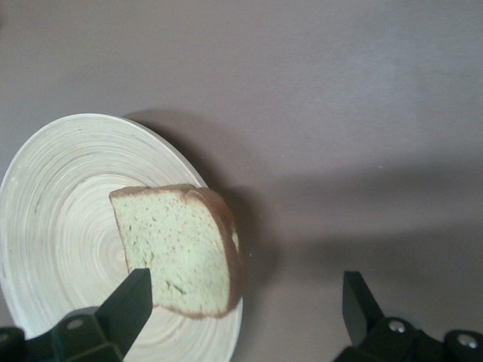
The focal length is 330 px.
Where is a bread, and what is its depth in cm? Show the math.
Pixel: (178, 248)
Endpoints: (167, 186), (194, 319)
Span in the image = √((194 - 167)² + (319 - 186)²) = 136 px
Real span ≈ 11.5 cm
Depth = focal length × real span / span in the image = 330 × 11.5 / 136 = 27.9 cm
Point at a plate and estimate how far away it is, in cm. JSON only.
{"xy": [59, 211], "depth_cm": 36.0}
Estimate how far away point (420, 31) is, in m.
0.24
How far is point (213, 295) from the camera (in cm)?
25.6
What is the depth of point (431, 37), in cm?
23.5
